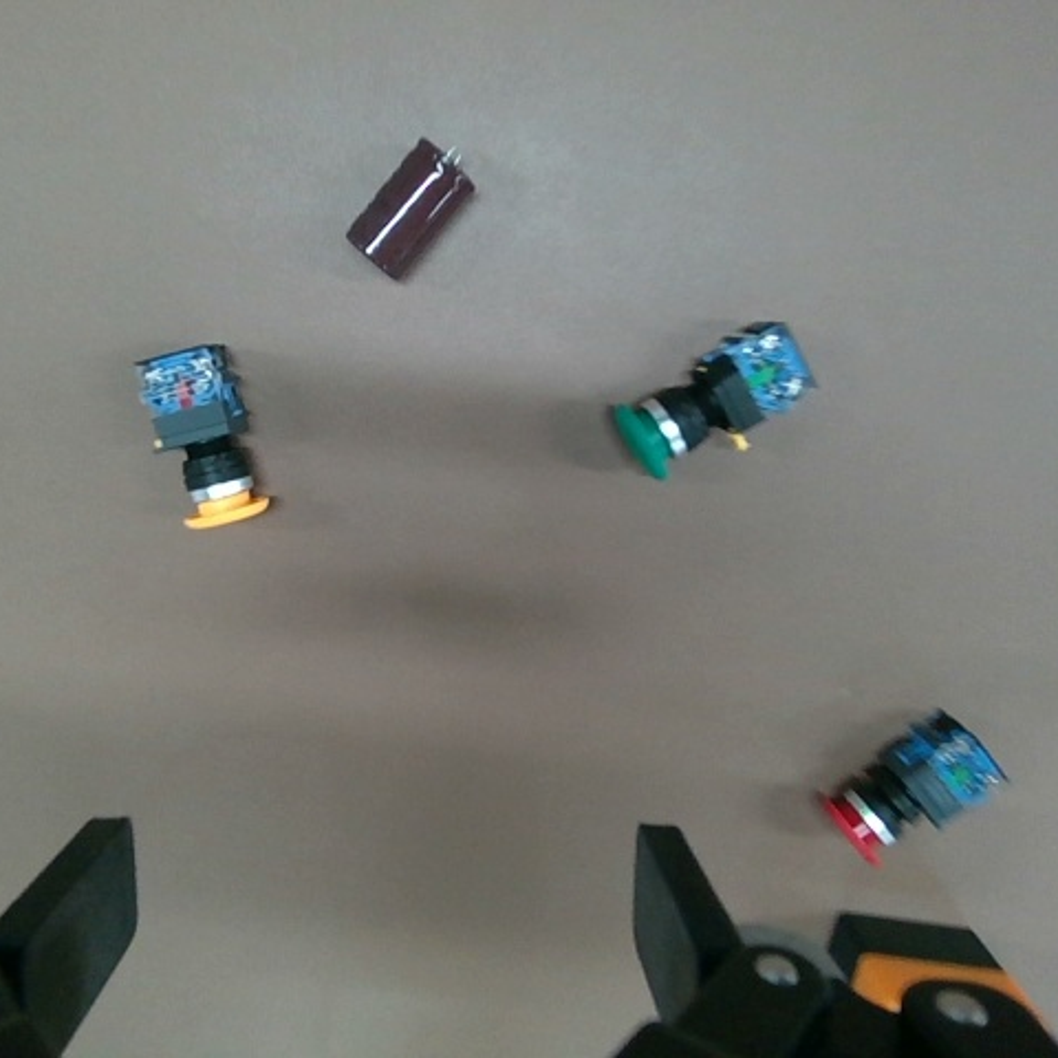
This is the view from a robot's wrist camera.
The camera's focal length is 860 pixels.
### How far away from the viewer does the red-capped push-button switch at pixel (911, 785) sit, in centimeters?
Approx. 40.7 cm.

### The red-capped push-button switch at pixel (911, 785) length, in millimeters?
Approx. 77 mm.

